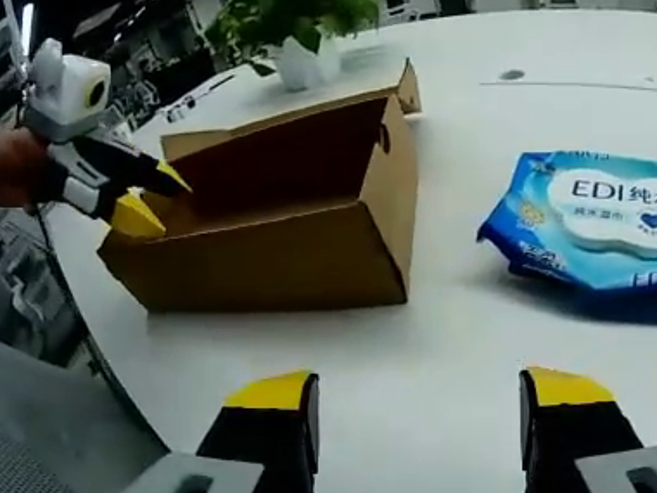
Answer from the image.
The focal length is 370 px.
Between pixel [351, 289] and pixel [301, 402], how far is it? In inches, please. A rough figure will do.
~6 inches

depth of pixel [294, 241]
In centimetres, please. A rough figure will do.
22 centimetres, roughly.

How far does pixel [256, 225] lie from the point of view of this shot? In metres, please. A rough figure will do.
Looks like 0.22 metres.

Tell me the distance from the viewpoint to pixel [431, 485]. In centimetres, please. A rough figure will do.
Approximately 15 centimetres.

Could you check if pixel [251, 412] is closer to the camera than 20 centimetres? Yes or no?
Yes

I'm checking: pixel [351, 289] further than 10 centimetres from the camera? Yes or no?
Yes

